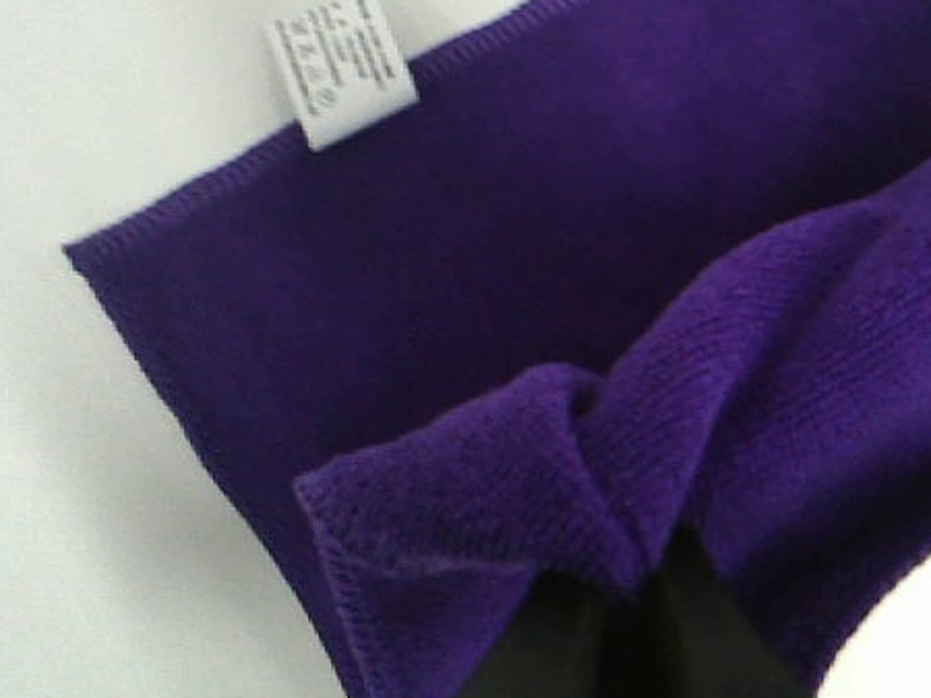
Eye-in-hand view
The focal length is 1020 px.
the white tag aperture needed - 0.026 meters
